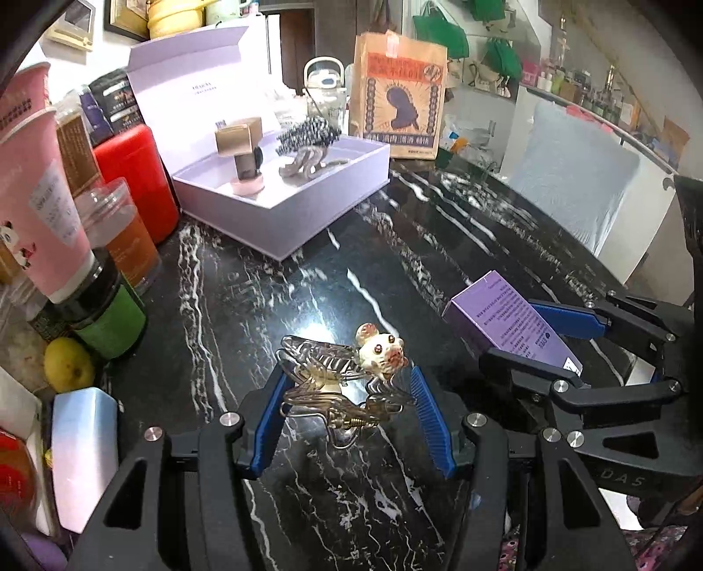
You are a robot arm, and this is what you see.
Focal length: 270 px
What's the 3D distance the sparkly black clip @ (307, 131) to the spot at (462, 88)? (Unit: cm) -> 238.0 cm.
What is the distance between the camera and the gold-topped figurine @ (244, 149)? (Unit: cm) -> 27.6 cm.
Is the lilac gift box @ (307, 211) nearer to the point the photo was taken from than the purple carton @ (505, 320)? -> No.
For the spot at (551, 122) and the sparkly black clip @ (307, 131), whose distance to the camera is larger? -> The spot at (551, 122).
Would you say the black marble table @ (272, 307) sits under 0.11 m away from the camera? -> No.
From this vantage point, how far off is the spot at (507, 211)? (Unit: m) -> 0.335 m.
